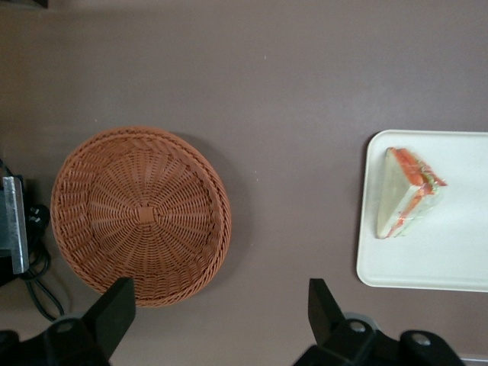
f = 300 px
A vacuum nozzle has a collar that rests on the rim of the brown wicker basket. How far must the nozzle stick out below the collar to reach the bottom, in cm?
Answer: 4.9
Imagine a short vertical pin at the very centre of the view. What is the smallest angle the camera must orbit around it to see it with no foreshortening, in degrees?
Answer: 81
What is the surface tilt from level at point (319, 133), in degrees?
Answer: 0
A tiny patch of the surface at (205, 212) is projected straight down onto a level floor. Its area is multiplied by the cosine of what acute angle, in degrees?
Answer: 8
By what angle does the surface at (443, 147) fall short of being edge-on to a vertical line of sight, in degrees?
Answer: 90
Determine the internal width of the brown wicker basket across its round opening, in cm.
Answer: 27.4
